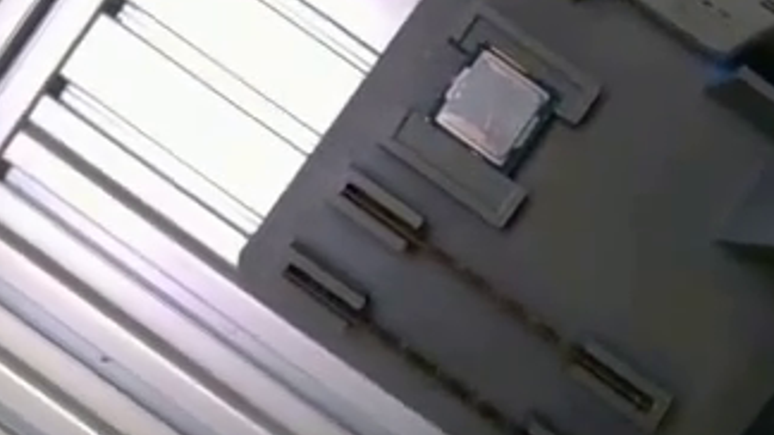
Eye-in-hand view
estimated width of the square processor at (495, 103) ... 0.04m
